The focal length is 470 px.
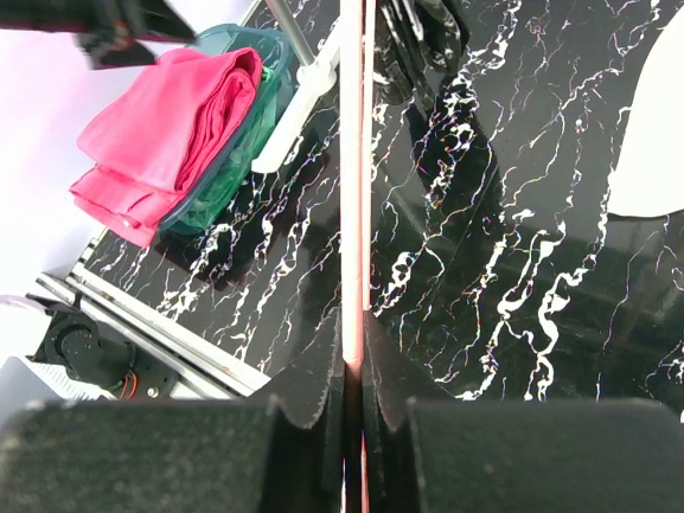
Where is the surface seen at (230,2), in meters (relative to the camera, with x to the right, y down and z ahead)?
(-0.232, -0.528, 0.970)

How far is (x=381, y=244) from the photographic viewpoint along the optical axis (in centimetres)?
57.0

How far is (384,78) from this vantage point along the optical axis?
50.7 cm

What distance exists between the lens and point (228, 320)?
618 mm

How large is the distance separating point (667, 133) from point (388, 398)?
0.542 meters

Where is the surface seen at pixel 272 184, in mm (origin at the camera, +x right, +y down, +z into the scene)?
(-103, -107, 691)

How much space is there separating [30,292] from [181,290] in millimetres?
351

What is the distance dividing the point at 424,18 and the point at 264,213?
0.338m

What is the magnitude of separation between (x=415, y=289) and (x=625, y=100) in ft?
1.064

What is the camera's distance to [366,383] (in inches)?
4.10

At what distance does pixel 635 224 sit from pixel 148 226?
1.889 ft

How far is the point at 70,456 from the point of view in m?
0.032

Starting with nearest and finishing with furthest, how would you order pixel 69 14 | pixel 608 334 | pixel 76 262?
pixel 608 334 < pixel 69 14 < pixel 76 262

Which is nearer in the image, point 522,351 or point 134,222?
point 522,351

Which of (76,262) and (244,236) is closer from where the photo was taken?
(244,236)

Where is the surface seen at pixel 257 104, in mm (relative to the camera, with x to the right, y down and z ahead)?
(-119, -215, 661)

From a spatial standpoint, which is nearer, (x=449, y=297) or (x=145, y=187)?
(x=449, y=297)

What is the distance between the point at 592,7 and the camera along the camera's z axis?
0.589 metres

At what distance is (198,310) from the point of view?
64.7 cm

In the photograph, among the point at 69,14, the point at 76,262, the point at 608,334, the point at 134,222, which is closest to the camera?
the point at 608,334

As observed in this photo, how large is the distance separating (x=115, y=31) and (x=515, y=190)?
465 mm

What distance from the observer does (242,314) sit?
0.613 meters

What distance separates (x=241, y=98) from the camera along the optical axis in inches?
25.15
